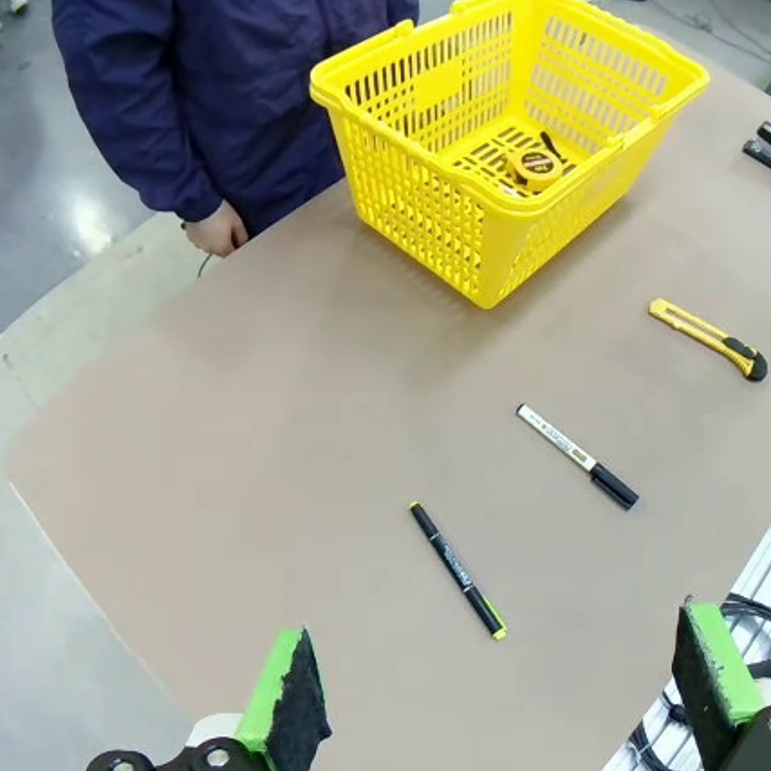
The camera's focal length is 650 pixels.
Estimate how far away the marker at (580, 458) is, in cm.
59.4
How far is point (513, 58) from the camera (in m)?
0.707
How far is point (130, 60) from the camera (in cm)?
62.4
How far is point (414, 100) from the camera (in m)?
0.635
